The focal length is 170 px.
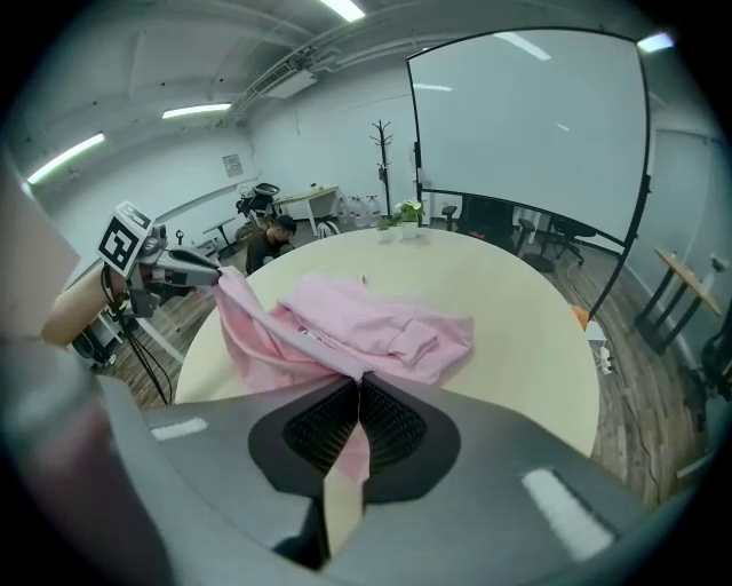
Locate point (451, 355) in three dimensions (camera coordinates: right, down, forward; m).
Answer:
(0.133, 0.101, 0.234)

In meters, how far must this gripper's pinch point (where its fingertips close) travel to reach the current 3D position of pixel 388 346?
0.160

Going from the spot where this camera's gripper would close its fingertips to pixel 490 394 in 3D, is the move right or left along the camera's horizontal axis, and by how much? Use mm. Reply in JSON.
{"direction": "right", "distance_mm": 191}

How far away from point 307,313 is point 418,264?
1.084ft

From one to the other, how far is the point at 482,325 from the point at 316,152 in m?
3.998

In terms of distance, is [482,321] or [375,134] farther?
[375,134]

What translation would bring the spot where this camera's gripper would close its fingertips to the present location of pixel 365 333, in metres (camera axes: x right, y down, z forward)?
(0.012, 0.023, 0.174)

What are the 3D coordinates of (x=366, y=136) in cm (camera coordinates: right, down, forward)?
(6.7, -254.3, 236.5)

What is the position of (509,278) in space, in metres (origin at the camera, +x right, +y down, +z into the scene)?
(0.387, -0.024, 0.375)

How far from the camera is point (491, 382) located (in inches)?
8.09

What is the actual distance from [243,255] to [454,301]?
382.9 cm

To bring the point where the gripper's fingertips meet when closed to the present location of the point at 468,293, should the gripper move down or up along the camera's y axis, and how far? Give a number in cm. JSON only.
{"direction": "up", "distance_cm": 4.0}

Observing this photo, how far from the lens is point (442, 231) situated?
65.8 centimetres

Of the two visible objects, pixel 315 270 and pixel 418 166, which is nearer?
pixel 315 270

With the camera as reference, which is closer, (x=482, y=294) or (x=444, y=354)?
(x=444, y=354)

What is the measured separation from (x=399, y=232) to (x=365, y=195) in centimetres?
278.7

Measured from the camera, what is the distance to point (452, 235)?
622 mm

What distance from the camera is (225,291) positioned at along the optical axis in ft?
0.712

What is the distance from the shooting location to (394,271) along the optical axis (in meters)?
0.472

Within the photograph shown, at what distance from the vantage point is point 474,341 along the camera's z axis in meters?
0.266

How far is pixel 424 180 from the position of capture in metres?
0.993

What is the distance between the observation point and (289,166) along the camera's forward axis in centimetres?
333.5

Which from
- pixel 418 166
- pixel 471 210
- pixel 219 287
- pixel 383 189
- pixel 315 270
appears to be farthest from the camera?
pixel 383 189

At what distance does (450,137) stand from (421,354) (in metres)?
1.109

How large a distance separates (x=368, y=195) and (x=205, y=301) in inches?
126.11

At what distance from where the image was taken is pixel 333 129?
2.500 m

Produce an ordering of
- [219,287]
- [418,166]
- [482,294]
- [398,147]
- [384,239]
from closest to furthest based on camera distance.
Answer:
[219,287], [482,294], [384,239], [418,166], [398,147]
